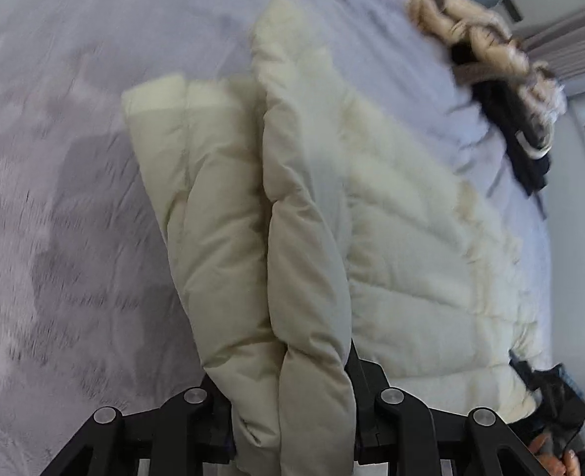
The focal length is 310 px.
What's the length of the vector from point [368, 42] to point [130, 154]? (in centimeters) 35 cm
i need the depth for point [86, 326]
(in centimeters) 12 cm
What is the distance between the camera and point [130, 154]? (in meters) 0.16 m
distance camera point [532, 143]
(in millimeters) 599 mm
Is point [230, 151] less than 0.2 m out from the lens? yes
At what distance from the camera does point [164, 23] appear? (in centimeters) 18 cm
